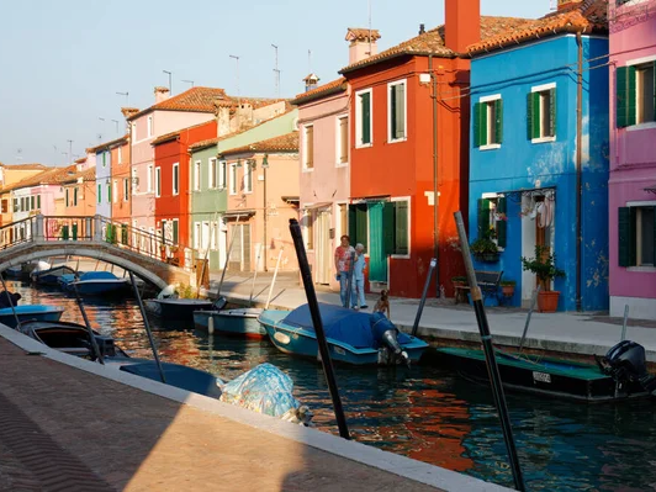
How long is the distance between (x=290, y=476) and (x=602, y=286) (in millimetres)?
16541

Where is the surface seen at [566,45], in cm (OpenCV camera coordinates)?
(507, -427, 2199)

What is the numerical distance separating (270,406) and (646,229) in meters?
11.2

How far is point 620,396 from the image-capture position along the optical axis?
14.5 meters

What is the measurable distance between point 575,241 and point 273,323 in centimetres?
665

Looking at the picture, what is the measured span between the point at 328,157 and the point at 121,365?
17.9 m

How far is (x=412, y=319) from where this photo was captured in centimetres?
2096

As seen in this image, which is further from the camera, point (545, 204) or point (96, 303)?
point (96, 303)

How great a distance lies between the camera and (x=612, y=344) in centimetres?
1570

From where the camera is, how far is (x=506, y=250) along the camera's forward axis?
78.1ft

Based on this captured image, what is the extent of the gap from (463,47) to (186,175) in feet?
81.5

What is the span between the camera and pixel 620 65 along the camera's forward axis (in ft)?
67.3

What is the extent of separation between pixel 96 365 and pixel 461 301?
45.3ft

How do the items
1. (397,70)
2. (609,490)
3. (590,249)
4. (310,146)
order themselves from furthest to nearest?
(310,146) > (397,70) > (590,249) > (609,490)

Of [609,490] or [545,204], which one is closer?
[609,490]

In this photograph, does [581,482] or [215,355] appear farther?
[215,355]

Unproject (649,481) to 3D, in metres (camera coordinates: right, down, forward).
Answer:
(3.28, 2.41, 10.57)

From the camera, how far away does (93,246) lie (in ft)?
116

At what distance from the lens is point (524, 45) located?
2330 cm

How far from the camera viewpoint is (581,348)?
15.9 meters

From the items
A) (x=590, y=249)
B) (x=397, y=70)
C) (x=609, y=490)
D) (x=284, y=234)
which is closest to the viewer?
(x=609, y=490)

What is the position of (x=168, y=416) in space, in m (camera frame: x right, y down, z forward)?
(-1.36, 1.45, 8.85)

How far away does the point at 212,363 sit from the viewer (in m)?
21.2
